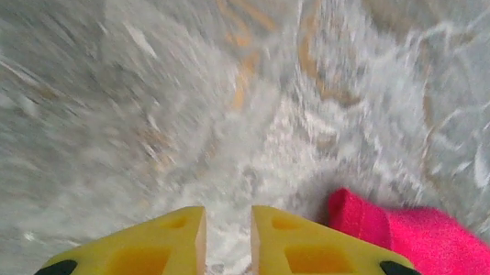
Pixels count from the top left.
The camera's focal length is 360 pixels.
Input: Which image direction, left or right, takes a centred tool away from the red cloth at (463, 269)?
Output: Left.
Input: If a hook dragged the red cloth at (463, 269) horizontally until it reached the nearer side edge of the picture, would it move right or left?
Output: Right.
